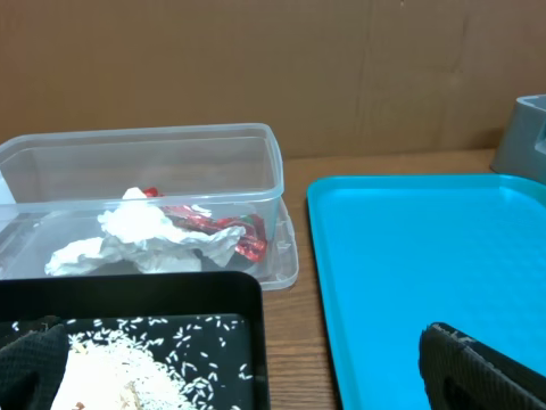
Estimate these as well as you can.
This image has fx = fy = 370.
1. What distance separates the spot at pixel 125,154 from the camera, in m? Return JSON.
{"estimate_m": 0.449}
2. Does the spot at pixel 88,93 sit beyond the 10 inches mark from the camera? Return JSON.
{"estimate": true}
